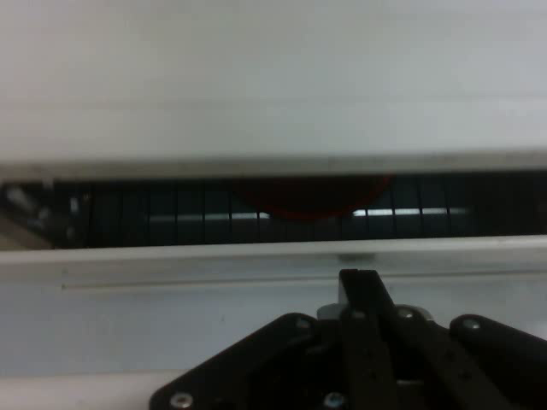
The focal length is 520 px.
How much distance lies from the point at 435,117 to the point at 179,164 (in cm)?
9.3

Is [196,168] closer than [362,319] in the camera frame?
No

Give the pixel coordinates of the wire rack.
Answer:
(170, 217)

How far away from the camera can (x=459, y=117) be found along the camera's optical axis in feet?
0.61

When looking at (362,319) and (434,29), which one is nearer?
(362,319)

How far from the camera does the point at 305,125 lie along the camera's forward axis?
18.4cm

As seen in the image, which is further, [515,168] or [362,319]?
[515,168]

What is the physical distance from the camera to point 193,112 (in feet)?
0.61

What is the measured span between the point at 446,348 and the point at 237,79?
11.9 cm

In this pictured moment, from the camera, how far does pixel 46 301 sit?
460 millimetres

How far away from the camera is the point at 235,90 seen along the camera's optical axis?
0.19m

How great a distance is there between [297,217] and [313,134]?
19.5 cm

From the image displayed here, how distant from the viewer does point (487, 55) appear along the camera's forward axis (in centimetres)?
19.2

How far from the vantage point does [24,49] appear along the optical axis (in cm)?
19.2

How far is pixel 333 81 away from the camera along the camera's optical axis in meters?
0.19

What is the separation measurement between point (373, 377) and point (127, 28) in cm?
15.4

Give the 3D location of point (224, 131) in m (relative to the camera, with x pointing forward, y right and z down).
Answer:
(0.183, -0.018, -0.026)

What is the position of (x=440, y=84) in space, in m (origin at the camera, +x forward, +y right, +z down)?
(0.188, 0.060, -0.044)
